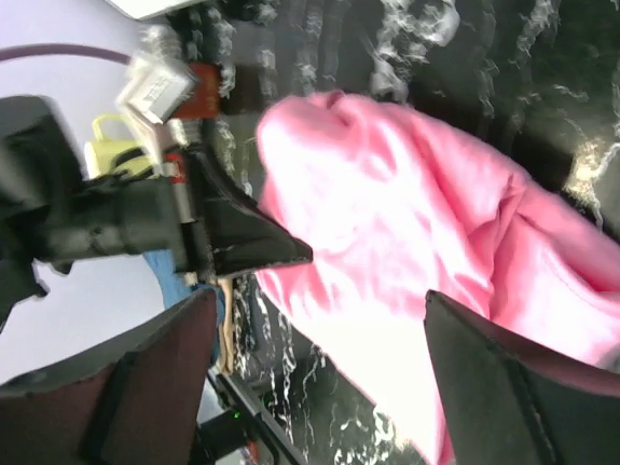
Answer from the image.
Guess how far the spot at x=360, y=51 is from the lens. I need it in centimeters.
The depth is 30.0 centimeters.
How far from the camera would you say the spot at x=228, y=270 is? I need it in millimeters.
328 millimeters from the camera.
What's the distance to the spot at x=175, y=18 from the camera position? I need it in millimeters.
Maybe 533 millimeters.
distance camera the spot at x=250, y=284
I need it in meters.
The spot at x=250, y=284 sits about 0.547 meters away.
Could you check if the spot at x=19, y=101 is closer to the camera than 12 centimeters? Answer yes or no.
no
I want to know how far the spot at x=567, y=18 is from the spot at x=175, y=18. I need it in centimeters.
About 47.7 centimeters.
